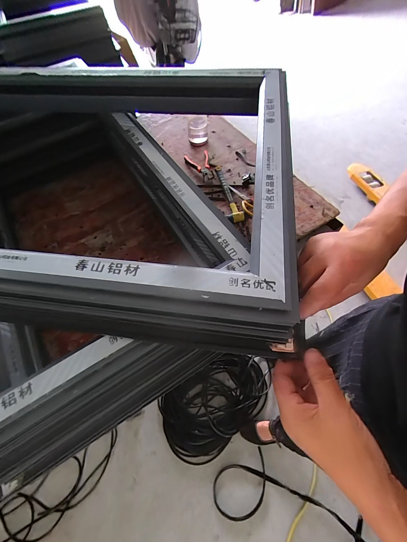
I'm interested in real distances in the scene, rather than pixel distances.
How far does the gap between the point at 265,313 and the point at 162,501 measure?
4.134 feet

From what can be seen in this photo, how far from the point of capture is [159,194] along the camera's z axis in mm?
650

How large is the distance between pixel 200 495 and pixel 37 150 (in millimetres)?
1499

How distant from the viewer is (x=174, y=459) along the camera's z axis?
1092 mm

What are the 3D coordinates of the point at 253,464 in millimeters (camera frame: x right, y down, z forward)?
(223, 861, 1066)

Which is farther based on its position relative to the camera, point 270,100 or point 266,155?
point 270,100

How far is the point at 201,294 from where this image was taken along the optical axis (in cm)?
23.7

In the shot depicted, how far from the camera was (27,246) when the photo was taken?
2.313 ft

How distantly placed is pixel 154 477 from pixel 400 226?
1.326 meters

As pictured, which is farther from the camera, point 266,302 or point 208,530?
point 208,530

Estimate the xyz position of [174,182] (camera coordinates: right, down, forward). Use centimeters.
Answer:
(-5.2, -15.9, 43.0)

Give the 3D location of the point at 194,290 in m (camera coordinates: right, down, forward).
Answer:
(-0.009, 0.019, 0.239)

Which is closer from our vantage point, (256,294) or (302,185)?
(256,294)

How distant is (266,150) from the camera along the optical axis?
0.338 metres

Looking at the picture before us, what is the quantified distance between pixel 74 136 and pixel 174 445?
1.316 meters

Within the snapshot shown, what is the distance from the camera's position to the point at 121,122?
532 mm

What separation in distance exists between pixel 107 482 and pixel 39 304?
118.5 centimetres

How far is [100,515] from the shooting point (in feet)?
3.304

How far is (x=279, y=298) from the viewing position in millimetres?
231

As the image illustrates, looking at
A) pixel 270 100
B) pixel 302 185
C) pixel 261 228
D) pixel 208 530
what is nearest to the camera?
pixel 261 228

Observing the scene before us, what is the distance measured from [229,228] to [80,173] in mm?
842

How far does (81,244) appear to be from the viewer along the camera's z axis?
28.98 inches

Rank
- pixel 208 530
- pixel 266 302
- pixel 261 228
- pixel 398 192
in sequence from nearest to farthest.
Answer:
pixel 266 302 < pixel 261 228 < pixel 398 192 < pixel 208 530
